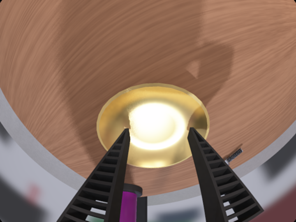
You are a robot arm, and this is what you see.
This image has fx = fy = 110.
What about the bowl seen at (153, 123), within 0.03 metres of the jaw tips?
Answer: yep
